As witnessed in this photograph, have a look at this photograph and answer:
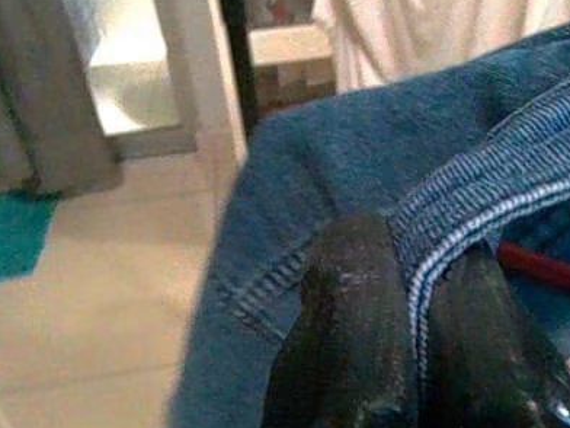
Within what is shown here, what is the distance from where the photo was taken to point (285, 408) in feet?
0.21

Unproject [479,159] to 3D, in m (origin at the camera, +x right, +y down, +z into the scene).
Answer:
(0.028, -0.008, 0.083)

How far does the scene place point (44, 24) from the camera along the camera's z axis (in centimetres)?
121.7

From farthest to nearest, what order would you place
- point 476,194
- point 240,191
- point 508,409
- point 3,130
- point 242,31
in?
point 3,130
point 242,31
point 240,191
point 476,194
point 508,409

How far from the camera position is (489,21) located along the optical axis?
523mm

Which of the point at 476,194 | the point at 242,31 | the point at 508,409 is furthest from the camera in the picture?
the point at 242,31

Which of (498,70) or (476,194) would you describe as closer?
(476,194)

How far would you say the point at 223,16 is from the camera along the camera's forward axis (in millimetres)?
587

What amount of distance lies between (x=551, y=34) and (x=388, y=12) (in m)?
0.55

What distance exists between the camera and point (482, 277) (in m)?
0.07

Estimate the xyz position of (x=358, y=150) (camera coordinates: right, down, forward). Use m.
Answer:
(0.016, -0.014, 0.126)

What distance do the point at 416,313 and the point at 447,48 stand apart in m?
0.57

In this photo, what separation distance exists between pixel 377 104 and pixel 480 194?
0.06 metres

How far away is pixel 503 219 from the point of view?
73mm

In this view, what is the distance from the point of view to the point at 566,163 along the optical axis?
0.257ft

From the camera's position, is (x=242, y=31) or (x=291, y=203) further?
(x=242, y=31)

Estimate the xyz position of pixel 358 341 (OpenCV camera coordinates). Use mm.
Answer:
(8, 13, 61)

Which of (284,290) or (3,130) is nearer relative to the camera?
(284,290)

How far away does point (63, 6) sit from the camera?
1233mm

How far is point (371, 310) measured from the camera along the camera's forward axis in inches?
2.50

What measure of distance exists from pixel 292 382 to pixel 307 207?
0.229ft

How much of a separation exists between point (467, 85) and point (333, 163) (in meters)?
0.03
